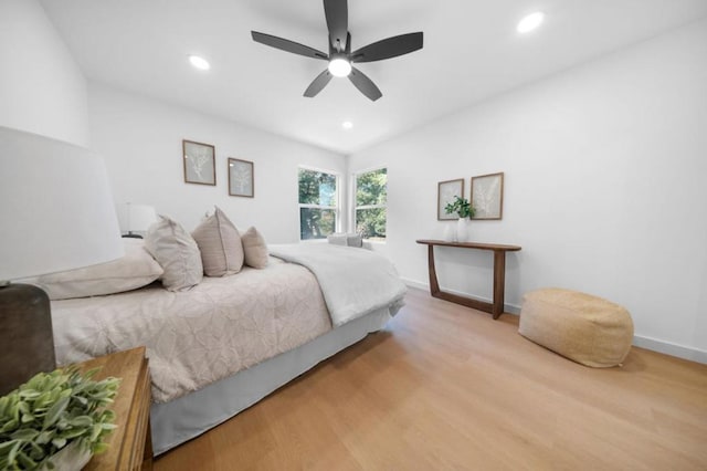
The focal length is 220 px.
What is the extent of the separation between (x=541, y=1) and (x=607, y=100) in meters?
1.14

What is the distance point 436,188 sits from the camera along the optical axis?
3119 millimetres

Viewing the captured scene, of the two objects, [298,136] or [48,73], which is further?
[298,136]

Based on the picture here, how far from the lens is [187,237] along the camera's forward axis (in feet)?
4.04

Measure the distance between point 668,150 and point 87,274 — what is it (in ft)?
12.5

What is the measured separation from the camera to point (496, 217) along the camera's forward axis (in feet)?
8.48

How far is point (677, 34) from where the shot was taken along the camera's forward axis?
1649 millimetres

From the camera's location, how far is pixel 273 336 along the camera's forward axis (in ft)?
4.04

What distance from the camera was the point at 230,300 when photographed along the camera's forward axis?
112cm

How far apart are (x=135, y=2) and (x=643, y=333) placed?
4.62 m

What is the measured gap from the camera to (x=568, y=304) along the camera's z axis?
176 cm

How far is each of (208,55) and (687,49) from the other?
12.5 ft

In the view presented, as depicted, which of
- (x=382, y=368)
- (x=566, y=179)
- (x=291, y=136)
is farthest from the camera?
(x=291, y=136)

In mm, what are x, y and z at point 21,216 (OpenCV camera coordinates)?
(-620, -36, 404)

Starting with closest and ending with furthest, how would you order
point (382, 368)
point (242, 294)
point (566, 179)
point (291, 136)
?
point (242, 294)
point (382, 368)
point (566, 179)
point (291, 136)

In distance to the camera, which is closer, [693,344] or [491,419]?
[491,419]

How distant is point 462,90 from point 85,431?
329cm

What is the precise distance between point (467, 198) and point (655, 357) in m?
2.03

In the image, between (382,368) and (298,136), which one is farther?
(298,136)

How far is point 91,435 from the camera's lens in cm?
38

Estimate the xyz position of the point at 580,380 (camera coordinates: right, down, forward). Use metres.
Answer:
(1.53, 0.98, 1.46)

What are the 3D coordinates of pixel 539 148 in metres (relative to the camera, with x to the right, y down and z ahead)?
(1.95, -0.91, 2.27)

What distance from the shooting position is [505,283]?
255cm
